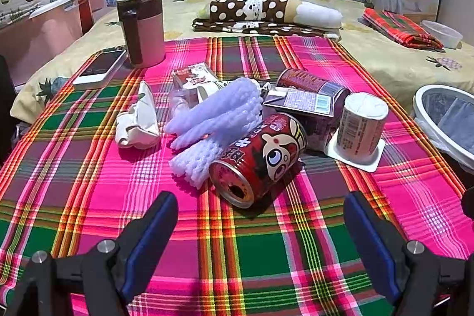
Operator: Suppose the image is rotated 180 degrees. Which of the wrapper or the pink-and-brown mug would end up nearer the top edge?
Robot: The wrapper
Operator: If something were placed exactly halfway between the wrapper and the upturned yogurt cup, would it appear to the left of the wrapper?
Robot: No
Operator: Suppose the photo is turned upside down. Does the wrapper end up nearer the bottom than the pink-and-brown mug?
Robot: No
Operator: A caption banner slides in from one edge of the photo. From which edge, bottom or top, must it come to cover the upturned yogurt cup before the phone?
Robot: Bottom
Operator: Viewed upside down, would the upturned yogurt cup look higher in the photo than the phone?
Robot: Yes
